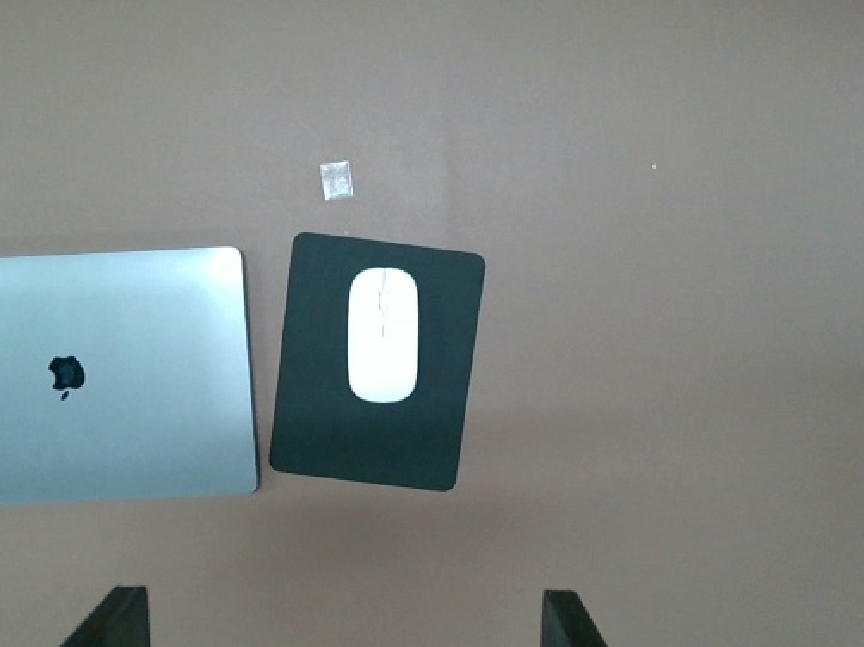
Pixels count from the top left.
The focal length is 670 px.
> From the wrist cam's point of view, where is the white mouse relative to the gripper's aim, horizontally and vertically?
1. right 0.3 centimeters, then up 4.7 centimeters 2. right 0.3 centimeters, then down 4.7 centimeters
1
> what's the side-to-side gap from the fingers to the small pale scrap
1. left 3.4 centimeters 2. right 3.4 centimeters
1
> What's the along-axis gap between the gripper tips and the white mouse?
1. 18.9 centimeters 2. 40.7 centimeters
2
